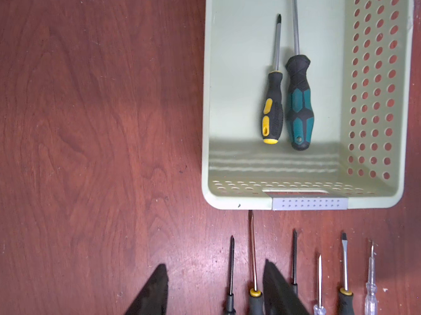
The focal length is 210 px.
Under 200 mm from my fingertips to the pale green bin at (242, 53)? No
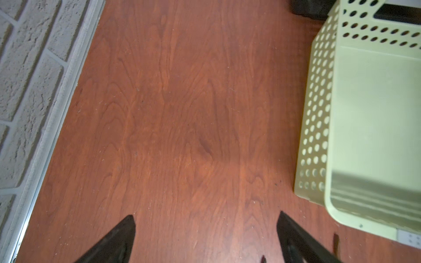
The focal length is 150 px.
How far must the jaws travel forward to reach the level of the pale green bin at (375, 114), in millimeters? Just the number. 170
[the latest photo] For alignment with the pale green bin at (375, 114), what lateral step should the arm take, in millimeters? right 284
